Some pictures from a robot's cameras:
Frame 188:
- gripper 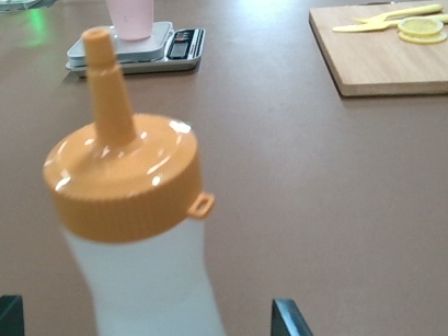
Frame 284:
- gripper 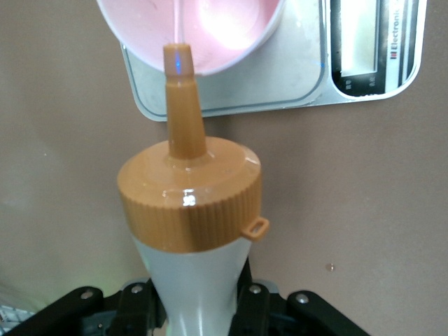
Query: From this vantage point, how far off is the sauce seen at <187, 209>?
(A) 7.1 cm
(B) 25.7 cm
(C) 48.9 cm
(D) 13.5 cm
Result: (A)
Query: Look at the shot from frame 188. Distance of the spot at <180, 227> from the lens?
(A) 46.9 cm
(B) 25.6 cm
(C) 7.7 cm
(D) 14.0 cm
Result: (D)
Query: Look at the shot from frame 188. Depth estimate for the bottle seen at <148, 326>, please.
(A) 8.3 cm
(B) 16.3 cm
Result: (B)
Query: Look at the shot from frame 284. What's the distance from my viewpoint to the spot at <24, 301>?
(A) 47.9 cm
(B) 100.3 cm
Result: (A)
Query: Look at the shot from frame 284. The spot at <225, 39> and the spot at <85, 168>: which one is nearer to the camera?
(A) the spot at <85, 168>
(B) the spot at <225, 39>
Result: (B)
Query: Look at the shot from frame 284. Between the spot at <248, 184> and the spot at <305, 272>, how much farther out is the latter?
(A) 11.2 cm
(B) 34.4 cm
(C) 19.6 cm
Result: (C)
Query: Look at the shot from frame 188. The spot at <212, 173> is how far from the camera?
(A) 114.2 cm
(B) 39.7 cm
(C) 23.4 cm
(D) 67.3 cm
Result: (B)
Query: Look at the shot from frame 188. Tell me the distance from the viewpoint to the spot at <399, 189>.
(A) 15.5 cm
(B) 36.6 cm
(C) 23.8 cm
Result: (B)
